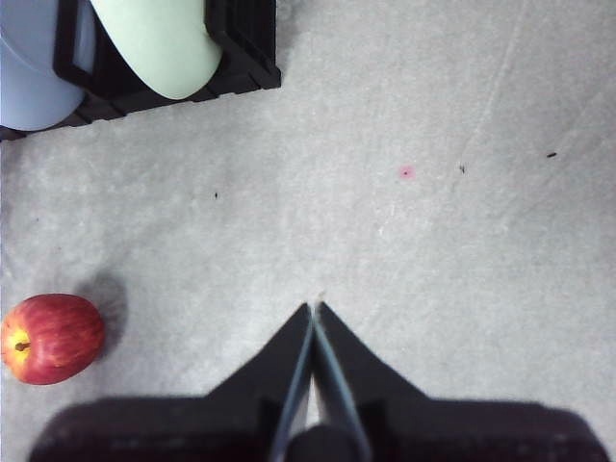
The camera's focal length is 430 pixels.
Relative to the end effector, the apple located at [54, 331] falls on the left.
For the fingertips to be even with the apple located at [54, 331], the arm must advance 17.2 centimeters.
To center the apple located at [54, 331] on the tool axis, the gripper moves 20.2 centimeters left and 12.4 centimeters down.
